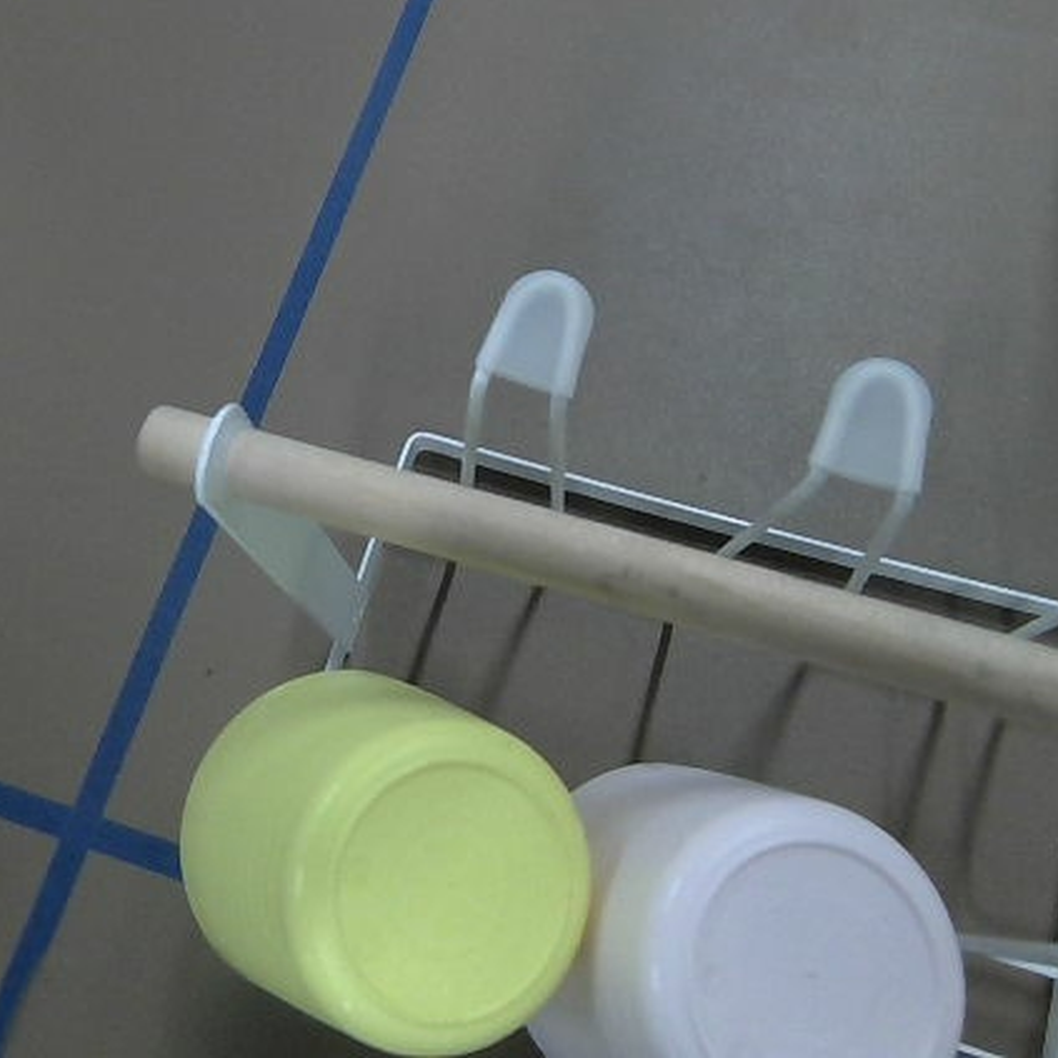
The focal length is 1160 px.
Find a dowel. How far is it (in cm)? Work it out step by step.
Location: (659, 581)
Opposite edges: (741, 638), (760, 568)
Size in pixels = √((760 - 741)² + (638 - 568)²) = 73 px
Real size ≈ 1.2 cm
Depth = focal length × real size / size in pixels = 1160 × 1.2 / 73 = 19.1 cm
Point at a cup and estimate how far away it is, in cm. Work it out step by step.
Location: (386, 856)
Opposite edges: (311, 1012), (462, 710)
Size in pixels = √((462 - 311)² + (1012 - 710)²) = 338 px
Real size ≈ 5.7 cm
Depth = focal length × real size / size in pixels = 1160 × 5.7 / 338 = 19.6 cm
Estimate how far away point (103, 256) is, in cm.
43.0
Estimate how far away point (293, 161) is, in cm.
43.8
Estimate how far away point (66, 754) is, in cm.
36.9
